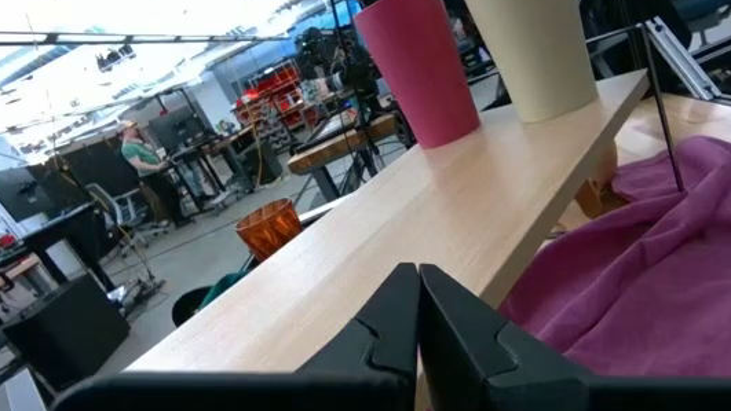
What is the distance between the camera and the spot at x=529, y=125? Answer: 34.2 centimetres
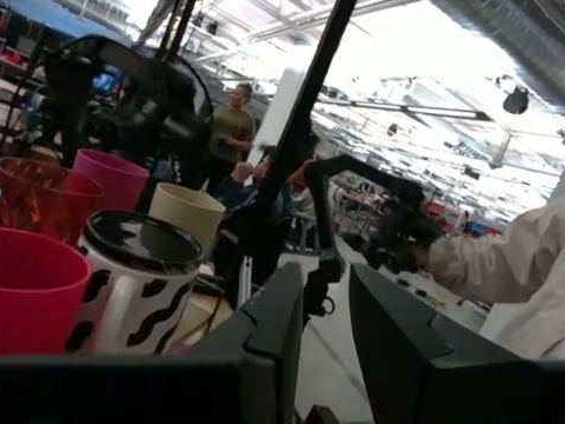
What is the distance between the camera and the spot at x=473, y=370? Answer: 4.5 centimetres
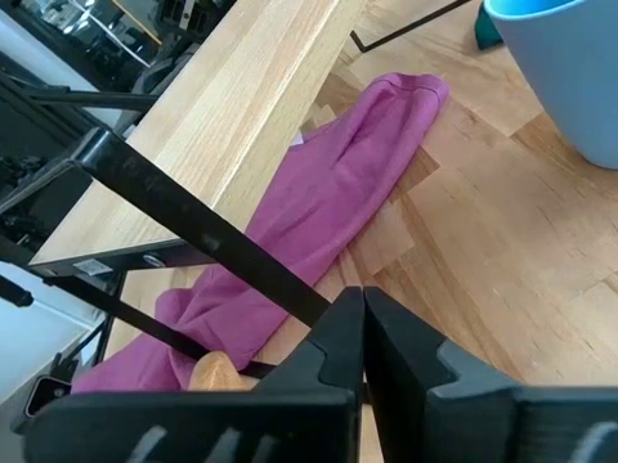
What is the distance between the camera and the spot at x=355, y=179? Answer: 33.1 centimetres
